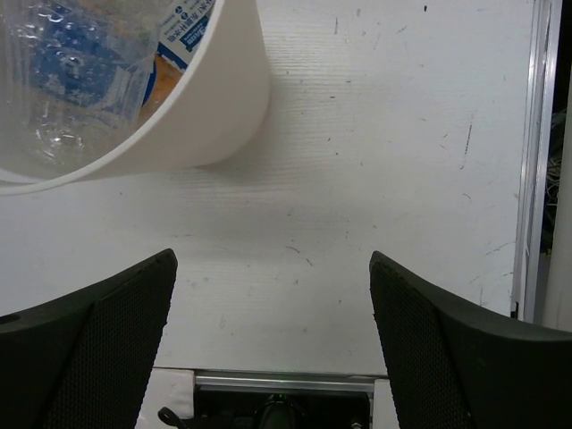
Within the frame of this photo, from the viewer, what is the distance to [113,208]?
0.385 m

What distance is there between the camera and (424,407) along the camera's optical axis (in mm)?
89

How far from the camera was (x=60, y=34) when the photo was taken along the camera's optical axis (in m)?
0.205

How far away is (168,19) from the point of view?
0.741 feet

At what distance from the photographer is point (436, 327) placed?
0.083 metres

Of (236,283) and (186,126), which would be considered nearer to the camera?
(186,126)

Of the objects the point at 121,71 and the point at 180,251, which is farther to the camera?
the point at 180,251

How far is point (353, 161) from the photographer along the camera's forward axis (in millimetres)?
360

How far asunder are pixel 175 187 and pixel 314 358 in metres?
0.243

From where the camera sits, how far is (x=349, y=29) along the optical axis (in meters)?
0.344

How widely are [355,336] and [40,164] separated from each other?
327 millimetres

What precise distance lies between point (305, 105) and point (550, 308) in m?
0.359

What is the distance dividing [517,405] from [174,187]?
0.363m

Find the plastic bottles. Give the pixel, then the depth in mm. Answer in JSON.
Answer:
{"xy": [76, 67], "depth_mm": 210}

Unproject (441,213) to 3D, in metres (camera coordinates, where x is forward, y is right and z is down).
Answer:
(0.360, 0.161, -0.007)

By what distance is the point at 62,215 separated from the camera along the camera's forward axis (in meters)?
0.391

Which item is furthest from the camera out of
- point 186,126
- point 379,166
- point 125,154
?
point 379,166

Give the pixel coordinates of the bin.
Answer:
(228,107)

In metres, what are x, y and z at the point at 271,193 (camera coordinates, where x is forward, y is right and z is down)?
(0.370, -0.016, -0.028)
